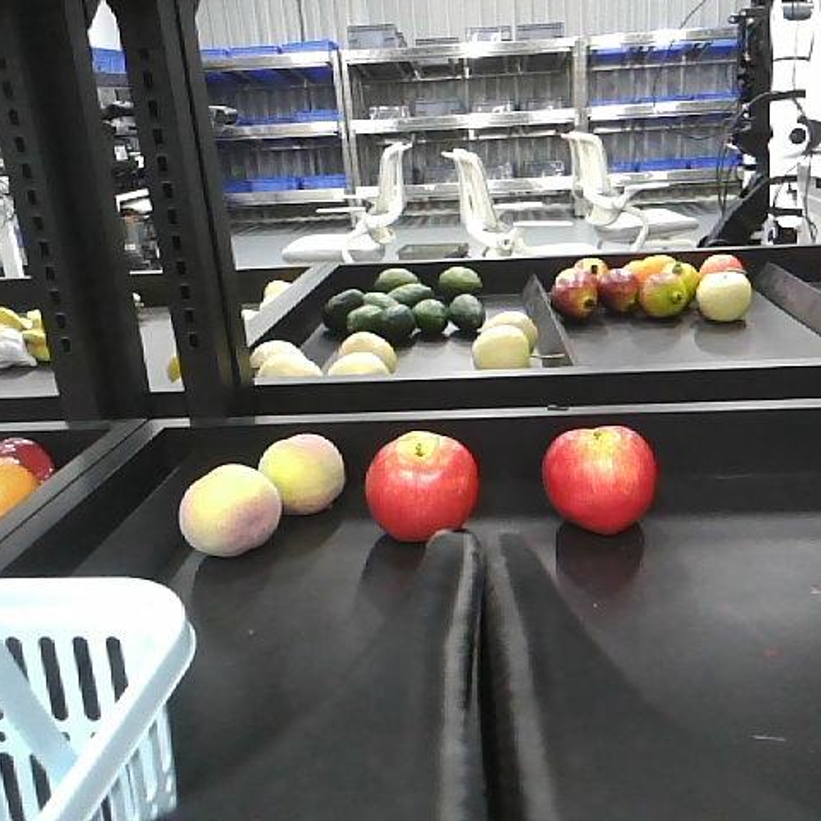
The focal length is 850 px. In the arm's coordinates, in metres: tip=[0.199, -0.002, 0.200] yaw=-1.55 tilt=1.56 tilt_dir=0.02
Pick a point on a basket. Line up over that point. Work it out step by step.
Basket: at (59, 671)
Spot straight below the gripper: below the image
Gap right in the image: about -0.203 m
Gap up in the image: about 0.230 m
Image right, in the arm's axes = (cos(yaw), sin(yaw)) = (cos(-1.55), sin(-1.55)) = (0.021, -1.000)
Image up, in the arm's axes = (-sin(yaw), cos(yaw)) = (1.000, 0.021)
Move = gap right * image right + gap up * image up = -0.203 * (0.021, -1.000) + 0.230 * (1.000, 0.021) = (0.226, 0.208) m
Goal = tip + move = (0.199, -0.002) + (0.226, 0.208) = (0.425, 0.206) m
Length of the move = sqrt(0.226^2 + 0.208^2) = 0.307 m
Lined up before moving (within 0.02 m)? 0.307 >= 0.02, so no
